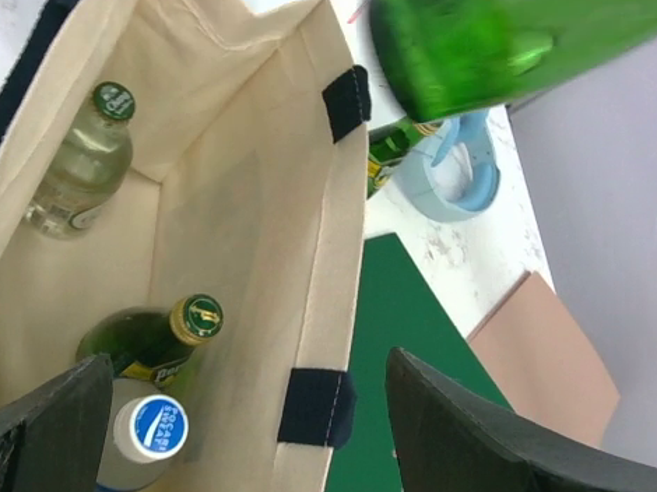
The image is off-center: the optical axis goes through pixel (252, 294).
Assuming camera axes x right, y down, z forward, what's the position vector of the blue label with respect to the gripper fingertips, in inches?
(-1.6, 1.5, 4.1)

